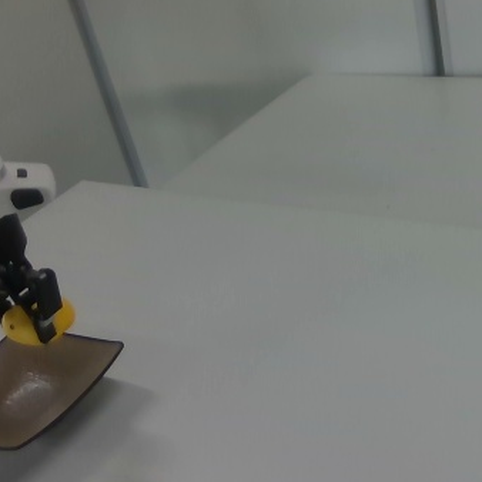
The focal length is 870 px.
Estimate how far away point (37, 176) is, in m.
0.969
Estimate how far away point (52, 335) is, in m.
1.054
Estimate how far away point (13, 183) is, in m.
0.946
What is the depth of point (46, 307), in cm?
100.9
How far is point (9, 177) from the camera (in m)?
0.954
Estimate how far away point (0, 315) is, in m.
1.068
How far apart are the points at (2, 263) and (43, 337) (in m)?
0.116
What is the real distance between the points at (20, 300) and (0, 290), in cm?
3.6
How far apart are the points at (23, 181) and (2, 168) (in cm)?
2.7
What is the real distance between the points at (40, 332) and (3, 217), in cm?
15.2
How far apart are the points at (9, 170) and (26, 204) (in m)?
0.046
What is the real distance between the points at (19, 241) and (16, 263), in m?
0.025
